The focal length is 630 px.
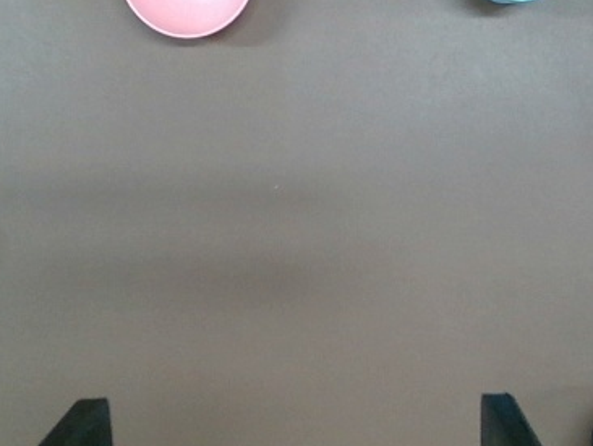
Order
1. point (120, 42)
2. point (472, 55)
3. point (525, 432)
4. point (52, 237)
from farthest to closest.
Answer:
point (52, 237)
point (120, 42)
point (472, 55)
point (525, 432)

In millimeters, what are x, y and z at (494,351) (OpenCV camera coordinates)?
(216, 139, 680)

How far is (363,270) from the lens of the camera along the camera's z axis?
0.68 metres

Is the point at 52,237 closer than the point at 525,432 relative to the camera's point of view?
No

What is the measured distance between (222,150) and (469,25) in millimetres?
288

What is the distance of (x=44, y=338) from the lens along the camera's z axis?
743 mm

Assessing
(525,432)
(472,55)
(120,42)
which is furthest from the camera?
(120,42)

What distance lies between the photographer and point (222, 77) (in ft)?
2.16

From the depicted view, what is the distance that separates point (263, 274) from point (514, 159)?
0.29m

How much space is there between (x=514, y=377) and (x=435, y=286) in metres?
0.13

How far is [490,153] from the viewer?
0.64 m

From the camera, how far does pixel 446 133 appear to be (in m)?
0.64

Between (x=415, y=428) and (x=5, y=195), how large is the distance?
1.718ft

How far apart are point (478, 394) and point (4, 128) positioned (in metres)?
0.60

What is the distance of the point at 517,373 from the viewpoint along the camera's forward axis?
0.68 meters

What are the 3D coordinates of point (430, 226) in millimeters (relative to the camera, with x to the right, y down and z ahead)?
(143, 3, 661)

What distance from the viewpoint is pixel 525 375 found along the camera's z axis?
68.1 centimetres

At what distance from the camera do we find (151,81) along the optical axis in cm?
66.9

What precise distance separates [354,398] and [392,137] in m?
0.29

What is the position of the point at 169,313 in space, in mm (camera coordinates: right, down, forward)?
(-140, 100, 718)

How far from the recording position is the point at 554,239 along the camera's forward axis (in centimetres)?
64.7

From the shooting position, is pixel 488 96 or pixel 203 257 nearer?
pixel 488 96

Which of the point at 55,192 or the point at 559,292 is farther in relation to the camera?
the point at 55,192
